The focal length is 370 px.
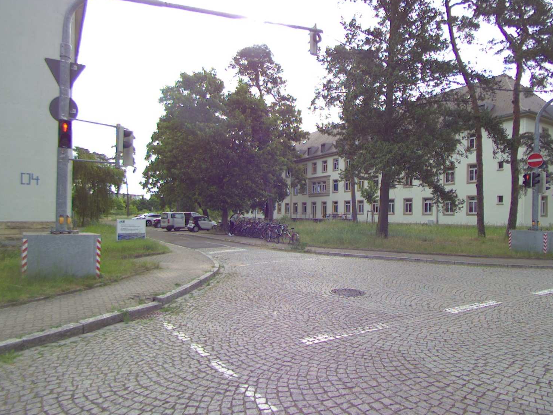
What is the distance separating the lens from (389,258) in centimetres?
1306

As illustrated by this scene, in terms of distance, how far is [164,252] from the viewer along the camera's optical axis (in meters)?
14.1

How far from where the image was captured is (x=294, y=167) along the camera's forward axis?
63.0 m

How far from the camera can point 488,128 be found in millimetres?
17707

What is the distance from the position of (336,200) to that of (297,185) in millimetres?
6868

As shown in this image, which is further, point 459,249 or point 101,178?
point 101,178

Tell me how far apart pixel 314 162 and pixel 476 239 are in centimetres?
4813

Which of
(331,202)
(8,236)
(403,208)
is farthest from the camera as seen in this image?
(331,202)

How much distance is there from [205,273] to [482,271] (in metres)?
7.70

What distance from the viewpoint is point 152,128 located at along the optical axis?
56.9m

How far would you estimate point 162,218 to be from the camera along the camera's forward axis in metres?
36.9

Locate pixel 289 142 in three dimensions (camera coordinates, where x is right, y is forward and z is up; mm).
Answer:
(2433, 67559, 11510)

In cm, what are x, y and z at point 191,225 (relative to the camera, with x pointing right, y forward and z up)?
(-813, 3509, -166)

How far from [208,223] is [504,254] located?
86.7 ft

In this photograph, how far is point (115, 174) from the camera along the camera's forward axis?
34836 millimetres

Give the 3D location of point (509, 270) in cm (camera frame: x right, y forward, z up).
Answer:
(670, 1055, -173)

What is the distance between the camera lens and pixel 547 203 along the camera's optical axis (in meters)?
40.3

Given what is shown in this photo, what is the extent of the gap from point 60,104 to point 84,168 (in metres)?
28.1

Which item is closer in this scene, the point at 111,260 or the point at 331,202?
the point at 111,260

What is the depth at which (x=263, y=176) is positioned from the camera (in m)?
30.6

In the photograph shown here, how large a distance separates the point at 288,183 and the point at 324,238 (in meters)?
55.2

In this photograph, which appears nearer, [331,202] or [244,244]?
[244,244]

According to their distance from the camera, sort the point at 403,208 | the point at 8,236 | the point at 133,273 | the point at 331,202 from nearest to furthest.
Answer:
1. the point at 133,273
2. the point at 8,236
3. the point at 403,208
4. the point at 331,202
